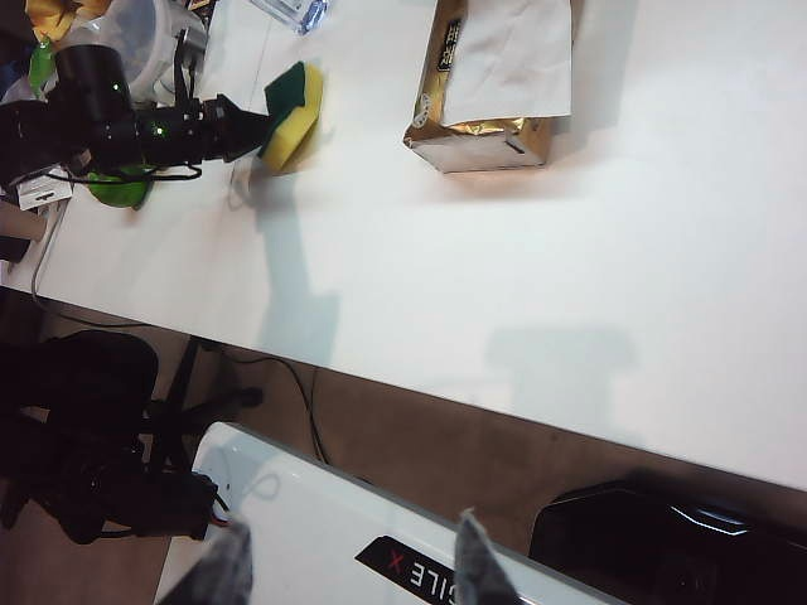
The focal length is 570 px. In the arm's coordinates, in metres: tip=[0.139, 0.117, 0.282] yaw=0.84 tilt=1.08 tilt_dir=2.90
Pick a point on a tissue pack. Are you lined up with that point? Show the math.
Tissue pack: at (494, 144)
Going straight down, the gripper lands at: (753, 520)
Error right in the picture ≈ -0.107 m
Error up in the picture ≈ 0.237 m
Picture right, in the arm's axes = (cos(yaw), sin(yaw)) = (cos(0.84), sin(0.84)) = (0.667, 0.745)
Picture up, in the arm's axes = (-sin(yaw), cos(yaw)) = (-0.745, 0.667)
Move = error right · picture right + error up · picture up = -0.107 · (0.667, 0.745) + 0.237 · (-0.745, 0.667) = (-0.248, 0.078) m
New position = tip + move = (0.139, 0.117) + (-0.248, 0.078) = (-0.109, 0.195) m
Distance to move = √((-0.248)² + 0.078²) = 0.260 m
Lined up (within 0.02 m)? 0.260 ≥ 0.02, so no
